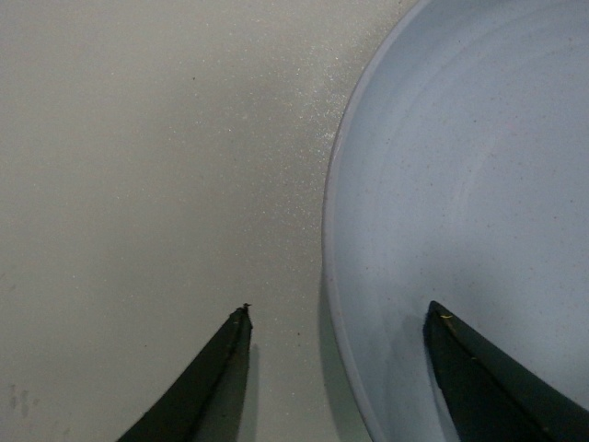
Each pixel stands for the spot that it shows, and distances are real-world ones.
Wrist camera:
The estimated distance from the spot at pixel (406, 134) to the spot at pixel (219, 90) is 7.5 cm.
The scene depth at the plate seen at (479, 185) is 11.7 cm.
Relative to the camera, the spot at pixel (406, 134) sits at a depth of 11.5 cm.
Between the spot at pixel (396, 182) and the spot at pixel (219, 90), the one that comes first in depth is the spot at pixel (396, 182).
